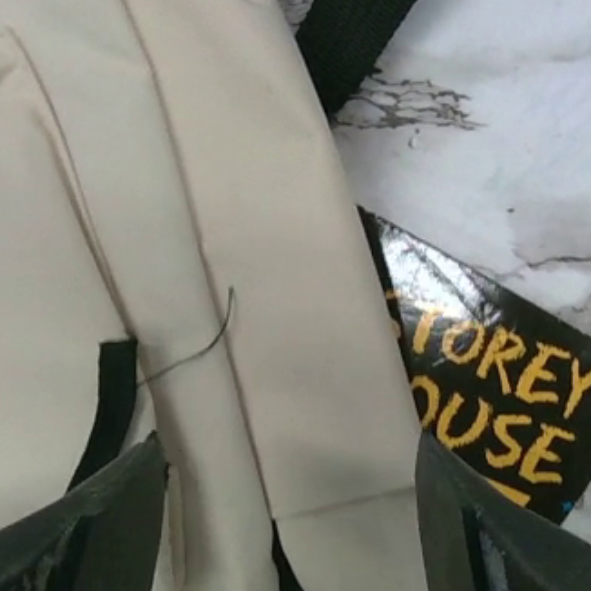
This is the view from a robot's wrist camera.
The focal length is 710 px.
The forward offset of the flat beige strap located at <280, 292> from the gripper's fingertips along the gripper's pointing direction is 6 cm.
